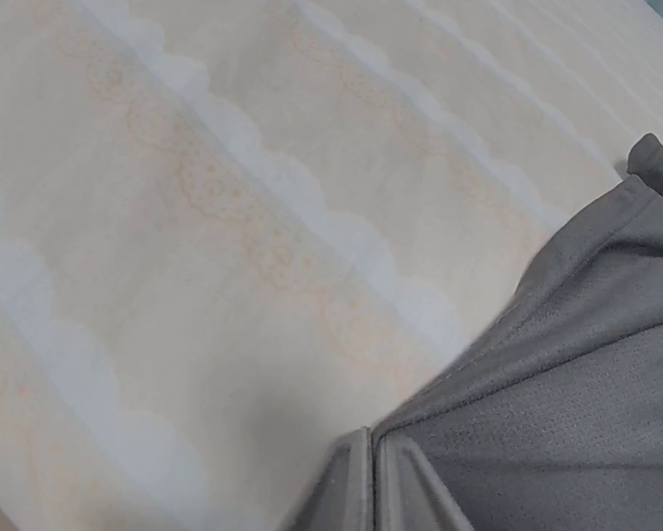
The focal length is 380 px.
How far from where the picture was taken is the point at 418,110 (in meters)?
0.146

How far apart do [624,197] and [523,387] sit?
0.108 m

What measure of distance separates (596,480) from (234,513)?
10.2 cm

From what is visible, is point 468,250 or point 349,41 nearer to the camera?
point 468,250

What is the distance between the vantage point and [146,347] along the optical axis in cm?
8.6

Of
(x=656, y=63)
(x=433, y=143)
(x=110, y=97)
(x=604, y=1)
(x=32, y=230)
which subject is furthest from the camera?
(x=604, y=1)

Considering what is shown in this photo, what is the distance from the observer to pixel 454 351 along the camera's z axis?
0.105 m

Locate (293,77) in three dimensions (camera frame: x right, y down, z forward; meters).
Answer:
(-0.015, -0.071, 0.134)

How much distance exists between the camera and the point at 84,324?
8.4 centimetres

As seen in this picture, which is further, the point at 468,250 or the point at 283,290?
the point at 468,250

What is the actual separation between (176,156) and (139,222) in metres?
0.024

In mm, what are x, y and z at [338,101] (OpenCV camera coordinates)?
(2, -61, 135)

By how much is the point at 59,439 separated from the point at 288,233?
78 mm

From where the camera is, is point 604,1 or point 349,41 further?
point 604,1

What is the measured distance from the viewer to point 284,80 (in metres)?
0.132

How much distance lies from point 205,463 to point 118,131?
9.6 cm

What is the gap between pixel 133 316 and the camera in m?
0.087

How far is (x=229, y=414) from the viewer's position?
8.4 cm

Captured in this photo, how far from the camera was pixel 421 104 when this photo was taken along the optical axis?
5.82 inches

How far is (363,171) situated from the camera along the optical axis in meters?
0.124

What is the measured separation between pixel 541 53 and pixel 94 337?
0.288 meters

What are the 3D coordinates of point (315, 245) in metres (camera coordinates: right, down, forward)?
(-0.005, -0.006, 0.108)

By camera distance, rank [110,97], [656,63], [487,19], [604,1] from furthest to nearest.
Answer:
1. [604,1]
2. [656,63]
3. [487,19]
4. [110,97]
